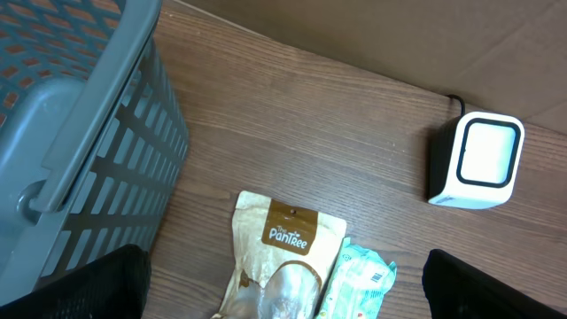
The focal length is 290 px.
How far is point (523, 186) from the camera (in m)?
0.435
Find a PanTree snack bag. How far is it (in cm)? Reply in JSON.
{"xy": [288, 236], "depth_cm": 36.8}
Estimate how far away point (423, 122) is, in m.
0.448
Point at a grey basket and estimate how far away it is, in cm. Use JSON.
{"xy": [95, 134], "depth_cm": 14.9}
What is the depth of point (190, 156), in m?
0.415
